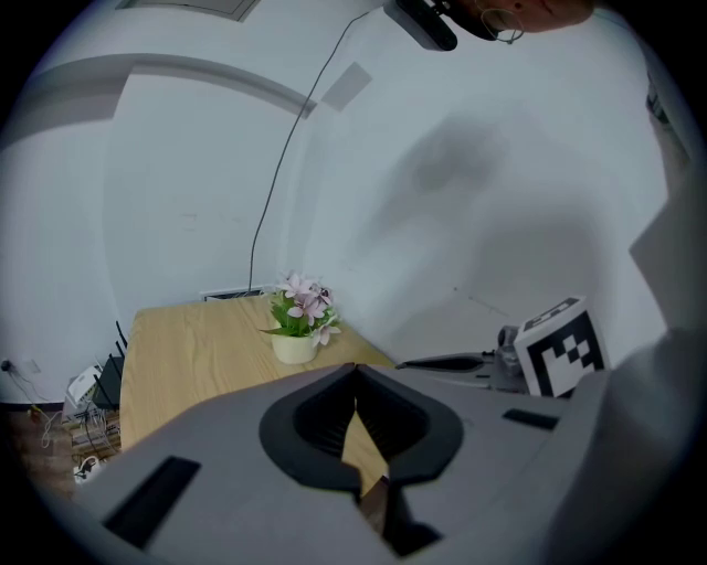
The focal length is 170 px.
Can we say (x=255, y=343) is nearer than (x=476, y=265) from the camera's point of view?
No

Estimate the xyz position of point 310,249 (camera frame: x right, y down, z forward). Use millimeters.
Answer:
(-185, -137, 691)

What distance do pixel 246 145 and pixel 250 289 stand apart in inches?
21.79

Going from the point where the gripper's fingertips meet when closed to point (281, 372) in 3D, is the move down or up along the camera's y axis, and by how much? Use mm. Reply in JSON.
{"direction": "down", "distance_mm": 143}

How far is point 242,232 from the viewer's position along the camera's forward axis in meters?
0.542

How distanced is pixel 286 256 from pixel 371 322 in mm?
465

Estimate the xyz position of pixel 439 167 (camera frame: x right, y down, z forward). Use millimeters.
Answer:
(207, -281, 335)

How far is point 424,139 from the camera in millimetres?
343

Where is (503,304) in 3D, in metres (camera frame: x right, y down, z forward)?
(0.303, 0.045, 0.273)

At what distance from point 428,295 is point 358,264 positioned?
0.778 ft

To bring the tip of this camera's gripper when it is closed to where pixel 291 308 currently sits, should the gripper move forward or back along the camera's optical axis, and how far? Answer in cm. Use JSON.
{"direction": "forward", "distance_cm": 20.9}

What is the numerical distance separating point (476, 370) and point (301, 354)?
12.84 inches

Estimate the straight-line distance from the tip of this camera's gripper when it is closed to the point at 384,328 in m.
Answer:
0.385

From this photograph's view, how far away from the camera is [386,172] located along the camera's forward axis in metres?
0.432

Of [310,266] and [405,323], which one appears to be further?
[310,266]

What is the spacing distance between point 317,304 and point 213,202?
1.675 feet

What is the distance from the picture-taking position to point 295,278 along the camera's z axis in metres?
0.344

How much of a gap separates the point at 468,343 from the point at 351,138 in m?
0.737

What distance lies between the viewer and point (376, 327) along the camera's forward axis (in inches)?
19.63

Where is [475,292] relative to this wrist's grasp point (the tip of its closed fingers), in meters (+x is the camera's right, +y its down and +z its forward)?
(0.252, -0.029, 0.203)

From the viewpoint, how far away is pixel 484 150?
25.7 cm

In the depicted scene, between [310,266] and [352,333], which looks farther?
[310,266]

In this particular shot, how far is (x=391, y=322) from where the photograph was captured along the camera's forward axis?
1.515ft

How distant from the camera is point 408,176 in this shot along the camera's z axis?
0.390 metres

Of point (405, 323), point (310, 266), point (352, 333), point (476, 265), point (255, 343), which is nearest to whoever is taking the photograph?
point (476, 265)

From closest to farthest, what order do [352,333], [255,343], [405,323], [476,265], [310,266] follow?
[476,265] → [255,343] → [405,323] → [352,333] → [310,266]

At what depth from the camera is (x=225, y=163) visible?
0.398 metres
